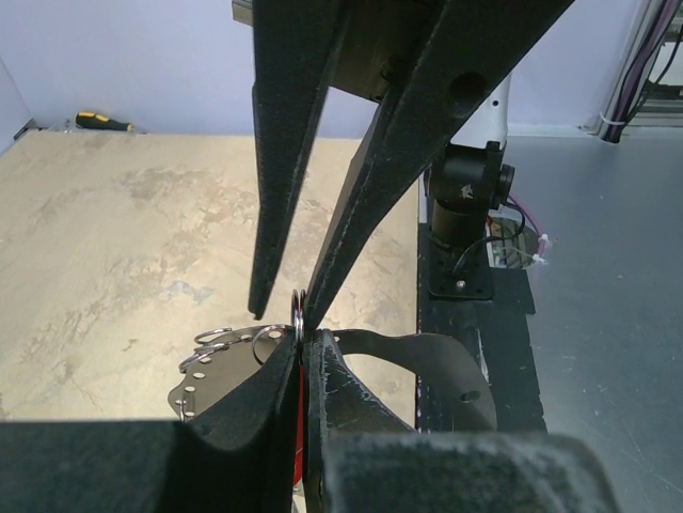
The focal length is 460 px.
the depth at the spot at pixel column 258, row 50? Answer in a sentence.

The spot at pixel column 258, row 50 is at a depth of 92 millimeters.

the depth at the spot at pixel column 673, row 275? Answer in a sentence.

The spot at pixel column 673, row 275 is at a depth of 528 millimeters.

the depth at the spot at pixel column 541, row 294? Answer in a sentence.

The spot at pixel column 541, row 294 is at a depth of 515 millimeters.

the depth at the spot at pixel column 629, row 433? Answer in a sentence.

The spot at pixel column 629, row 433 is at a depth of 402 millimeters.

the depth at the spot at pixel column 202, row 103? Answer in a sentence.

The spot at pixel column 202, row 103 is at a depth of 812 millimeters.

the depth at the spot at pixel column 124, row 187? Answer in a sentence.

The spot at pixel column 124, row 187 is at a depth of 694 millimeters.

